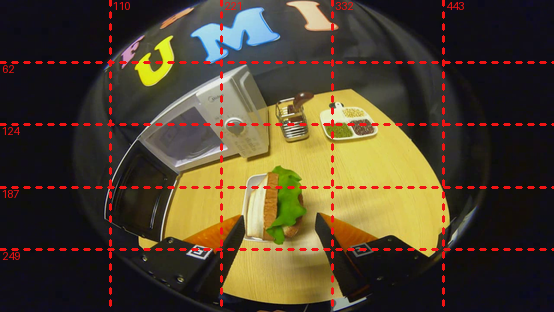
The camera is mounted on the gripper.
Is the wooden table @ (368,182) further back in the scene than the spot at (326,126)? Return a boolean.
False
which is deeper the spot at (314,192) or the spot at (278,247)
That would be the spot at (314,192).
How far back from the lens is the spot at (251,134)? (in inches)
It's roughly 12.6 inches from the lens.
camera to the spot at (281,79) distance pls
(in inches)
The spot at (281,79) sits about 19.3 inches away.
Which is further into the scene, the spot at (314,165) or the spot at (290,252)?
The spot at (314,165) is the farther one.
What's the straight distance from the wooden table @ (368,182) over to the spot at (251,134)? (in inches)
Around 11.5 inches, point to point.
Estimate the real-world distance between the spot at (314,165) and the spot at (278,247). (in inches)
Just about 8.8 inches.
